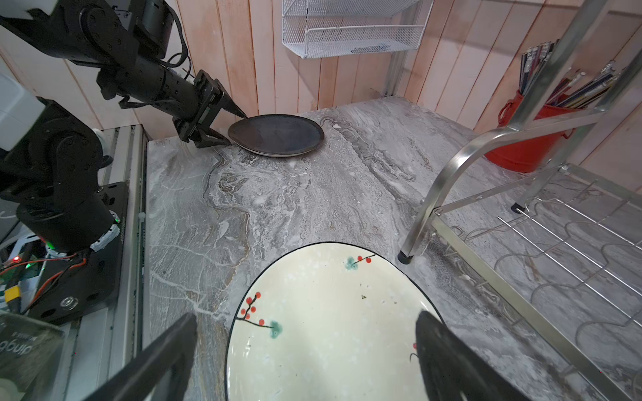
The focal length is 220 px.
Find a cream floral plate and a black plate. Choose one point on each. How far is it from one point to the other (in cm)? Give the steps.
Cream floral plate: at (322, 335), depth ≈ 21.0 cm
Black plate: at (277, 135), depth ≈ 48.7 cm
Difference across the image ≈ 25.7 cm
Depth difference = 48.7 - 21.0 = 27.7 cm
Total distance = sqrt(difference across the image^2 + depth difference^2) = sqrt(25.7^2 + 27.7^2) = 37.8 cm
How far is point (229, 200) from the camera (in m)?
0.34
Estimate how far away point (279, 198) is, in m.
0.35
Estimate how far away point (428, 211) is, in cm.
22.9
